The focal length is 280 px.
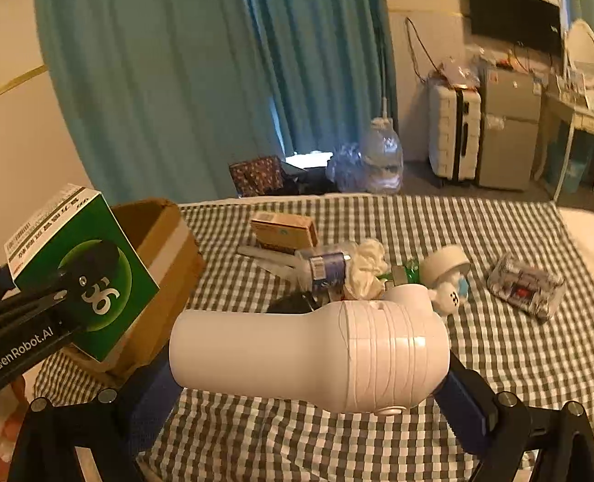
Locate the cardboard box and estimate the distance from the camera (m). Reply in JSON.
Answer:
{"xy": [162, 248], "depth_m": 0.371}

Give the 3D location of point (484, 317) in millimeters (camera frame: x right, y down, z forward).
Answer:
(232, 93, 284)

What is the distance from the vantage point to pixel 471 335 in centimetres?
27.1

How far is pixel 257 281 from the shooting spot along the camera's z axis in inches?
16.69

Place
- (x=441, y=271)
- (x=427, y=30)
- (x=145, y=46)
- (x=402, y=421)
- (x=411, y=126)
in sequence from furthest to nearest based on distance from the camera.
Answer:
(x=411, y=126) → (x=427, y=30) → (x=145, y=46) → (x=441, y=271) → (x=402, y=421)

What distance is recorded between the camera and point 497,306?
0.955 ft

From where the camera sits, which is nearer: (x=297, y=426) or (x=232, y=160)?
(x=297, y=426)

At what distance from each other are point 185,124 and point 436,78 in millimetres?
1413

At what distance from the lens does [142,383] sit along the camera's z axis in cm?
7.0

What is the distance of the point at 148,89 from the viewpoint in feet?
2.81

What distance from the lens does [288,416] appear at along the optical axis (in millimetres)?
260

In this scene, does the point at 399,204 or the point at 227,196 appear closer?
the point at 399,204

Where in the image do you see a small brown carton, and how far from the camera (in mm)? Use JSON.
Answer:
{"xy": [283, 230], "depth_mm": 414}

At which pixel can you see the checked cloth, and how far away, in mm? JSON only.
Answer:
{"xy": [309, 444], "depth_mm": 230}

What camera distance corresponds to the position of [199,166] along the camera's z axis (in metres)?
1.20

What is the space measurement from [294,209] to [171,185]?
74.9 cm

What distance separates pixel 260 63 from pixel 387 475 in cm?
207.1

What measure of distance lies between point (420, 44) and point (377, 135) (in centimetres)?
75.2

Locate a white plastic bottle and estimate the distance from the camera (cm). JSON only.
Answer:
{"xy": [309, 353], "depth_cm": 8.2}

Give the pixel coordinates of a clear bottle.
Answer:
(322, 266)

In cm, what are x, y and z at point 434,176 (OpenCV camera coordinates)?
(86.8, -42.2, 160.2)

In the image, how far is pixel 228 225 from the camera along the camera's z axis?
1.790 ft

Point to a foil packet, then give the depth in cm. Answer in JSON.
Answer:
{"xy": [524, 289], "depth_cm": 27.7}
